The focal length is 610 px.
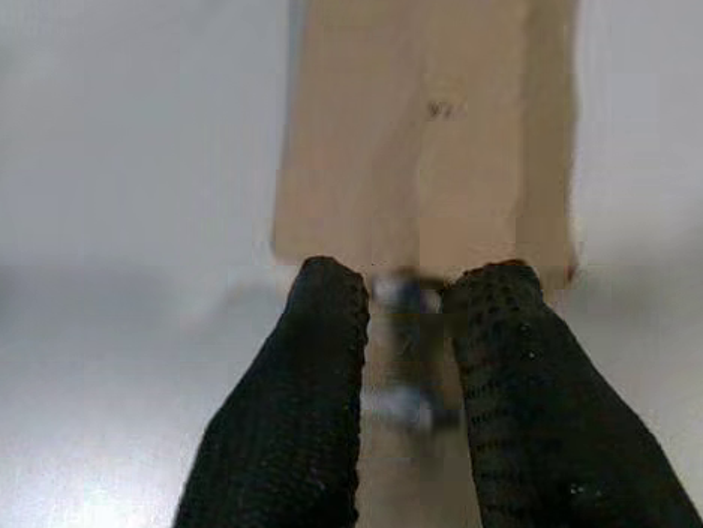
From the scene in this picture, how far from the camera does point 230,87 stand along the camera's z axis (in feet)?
0.47

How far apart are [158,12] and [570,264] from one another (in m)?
0.12

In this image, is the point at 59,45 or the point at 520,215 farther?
the point at 59,45

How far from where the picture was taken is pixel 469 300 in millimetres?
88

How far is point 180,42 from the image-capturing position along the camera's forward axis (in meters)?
0.15

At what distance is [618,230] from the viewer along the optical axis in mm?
119

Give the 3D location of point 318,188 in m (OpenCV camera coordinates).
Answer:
(-0.007, -0.016, 0.127)

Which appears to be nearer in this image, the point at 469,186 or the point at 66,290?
the point at 469,186

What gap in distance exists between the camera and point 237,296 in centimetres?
12.8

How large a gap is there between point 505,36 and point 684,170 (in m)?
0.05

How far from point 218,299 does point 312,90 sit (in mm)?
49

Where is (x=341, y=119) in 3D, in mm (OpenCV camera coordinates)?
(-2, -30, 126)

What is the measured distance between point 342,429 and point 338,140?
7.5cm

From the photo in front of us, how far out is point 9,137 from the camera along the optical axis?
0.496 ft

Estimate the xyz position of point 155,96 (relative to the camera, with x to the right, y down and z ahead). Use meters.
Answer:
(-0.047, -0.041, 0.148)

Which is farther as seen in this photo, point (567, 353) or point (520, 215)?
point (520, 215)

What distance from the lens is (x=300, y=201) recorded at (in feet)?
0.42

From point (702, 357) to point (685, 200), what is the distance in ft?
0.10

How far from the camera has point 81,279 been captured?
5.43 inches

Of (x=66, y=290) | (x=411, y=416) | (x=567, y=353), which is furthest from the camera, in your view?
(x=66, y=290)

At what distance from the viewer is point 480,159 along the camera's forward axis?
0.368 feet

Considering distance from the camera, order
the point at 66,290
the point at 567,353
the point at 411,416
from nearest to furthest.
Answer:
the point at 567,353 < the point at 411,416 < the point at 66,290

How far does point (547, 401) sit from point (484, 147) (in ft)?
0.20
